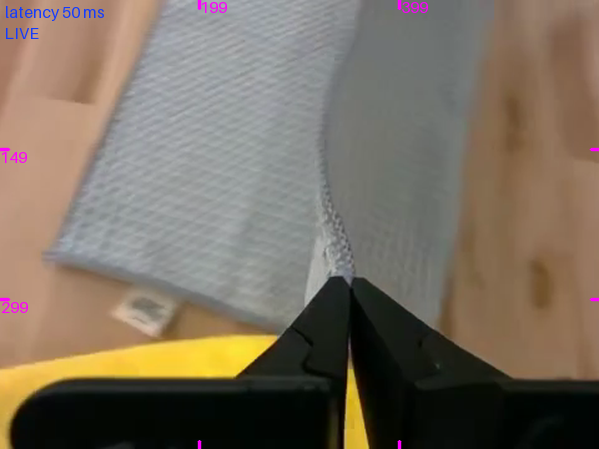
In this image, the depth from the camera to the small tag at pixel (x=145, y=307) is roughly 7.8 inches.
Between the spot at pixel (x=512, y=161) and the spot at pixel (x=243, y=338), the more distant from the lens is the spot at pixel (x=512, y=161).
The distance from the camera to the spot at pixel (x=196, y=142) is 8.7 inches.
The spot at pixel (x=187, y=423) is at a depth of 1.4 inches.
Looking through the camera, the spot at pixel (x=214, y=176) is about 8.6 inches away.
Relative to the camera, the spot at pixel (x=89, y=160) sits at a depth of 8.2 inches.
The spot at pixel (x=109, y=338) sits 7.5 inches from the camera.
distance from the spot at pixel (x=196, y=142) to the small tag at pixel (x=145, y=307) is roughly 3.5 inches
